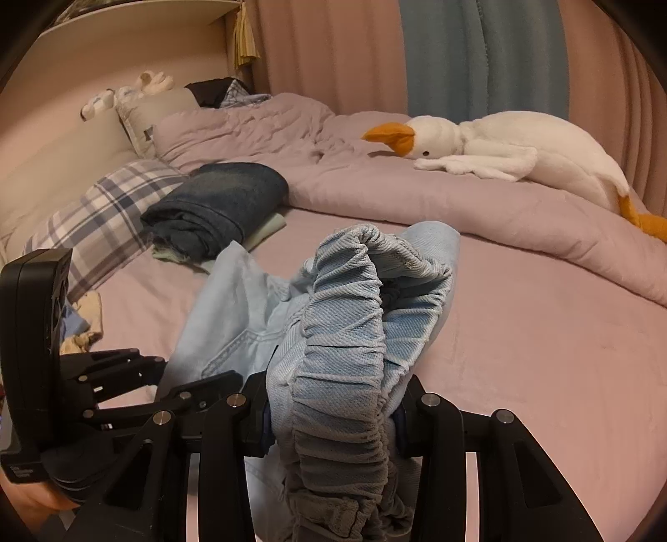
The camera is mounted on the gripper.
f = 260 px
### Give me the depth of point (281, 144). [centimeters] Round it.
71

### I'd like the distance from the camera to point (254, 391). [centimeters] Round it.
9

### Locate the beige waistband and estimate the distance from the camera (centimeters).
no beige waistband in this image

